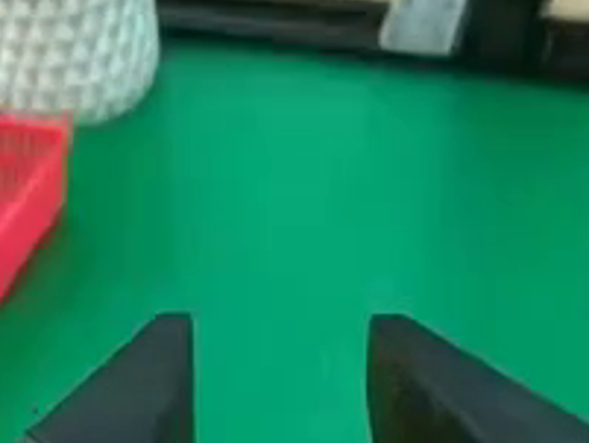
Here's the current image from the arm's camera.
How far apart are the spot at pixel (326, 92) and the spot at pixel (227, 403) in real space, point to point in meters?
0.276 metres

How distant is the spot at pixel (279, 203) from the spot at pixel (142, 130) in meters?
0.122 metres

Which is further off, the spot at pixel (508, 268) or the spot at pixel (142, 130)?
the spot at pixel (142, 130)

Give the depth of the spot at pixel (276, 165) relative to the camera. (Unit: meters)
0.601 metres

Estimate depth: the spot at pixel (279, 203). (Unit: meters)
0.574 metres

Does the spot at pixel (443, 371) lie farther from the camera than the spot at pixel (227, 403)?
no

